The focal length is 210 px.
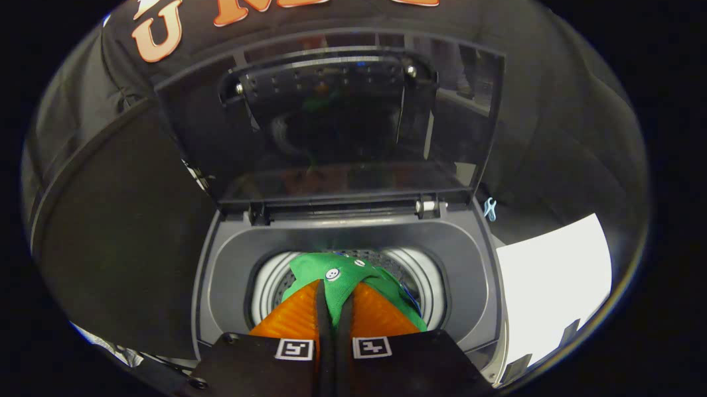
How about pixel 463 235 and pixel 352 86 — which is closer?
pixel 352 86

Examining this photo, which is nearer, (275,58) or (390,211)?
(275,58)

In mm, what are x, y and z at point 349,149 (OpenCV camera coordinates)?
(-4, -62, 230)

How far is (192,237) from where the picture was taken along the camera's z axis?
24.0 cm

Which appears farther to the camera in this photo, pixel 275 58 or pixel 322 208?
pixel 322 208

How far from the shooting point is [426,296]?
270mm

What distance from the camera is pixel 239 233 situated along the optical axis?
26.4 cm

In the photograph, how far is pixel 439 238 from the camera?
0.286 meters

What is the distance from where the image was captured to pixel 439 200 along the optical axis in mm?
288

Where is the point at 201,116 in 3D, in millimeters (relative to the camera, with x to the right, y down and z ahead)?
(-167, -105, 175)

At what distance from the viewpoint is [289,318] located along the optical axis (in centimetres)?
8.9

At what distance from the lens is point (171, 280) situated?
177 millimetres

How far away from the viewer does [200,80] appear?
5.62 inches

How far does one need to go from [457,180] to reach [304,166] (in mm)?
202

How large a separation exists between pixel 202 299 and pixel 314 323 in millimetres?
216

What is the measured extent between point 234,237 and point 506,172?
1128mm

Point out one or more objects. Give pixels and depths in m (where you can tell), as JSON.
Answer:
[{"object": "drum", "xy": [419, 273], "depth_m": 0.296}, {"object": "top-loading washing machine", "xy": [223, 279], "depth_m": 0.229}, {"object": "flat white sheet", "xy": [551, 279]}]

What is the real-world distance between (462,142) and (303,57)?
20.3 centimetres
